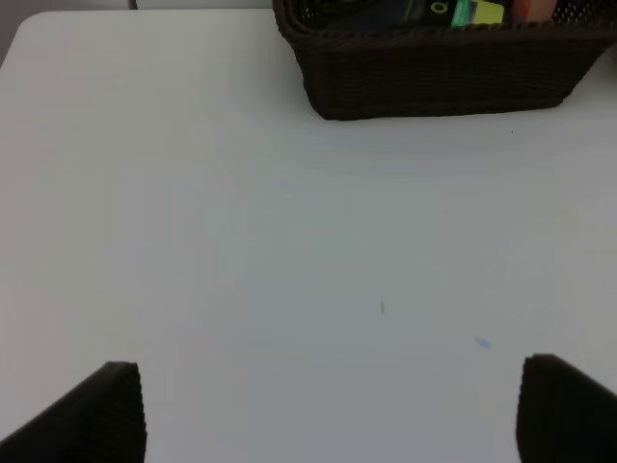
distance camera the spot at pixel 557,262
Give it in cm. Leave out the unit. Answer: 45.2
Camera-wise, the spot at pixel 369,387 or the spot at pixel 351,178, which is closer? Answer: spot at pixel 369,387
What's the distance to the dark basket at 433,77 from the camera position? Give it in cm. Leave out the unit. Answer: 49.2
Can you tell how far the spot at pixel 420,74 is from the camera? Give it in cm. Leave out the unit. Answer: 48.7
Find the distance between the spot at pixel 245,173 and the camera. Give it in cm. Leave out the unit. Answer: 49.9
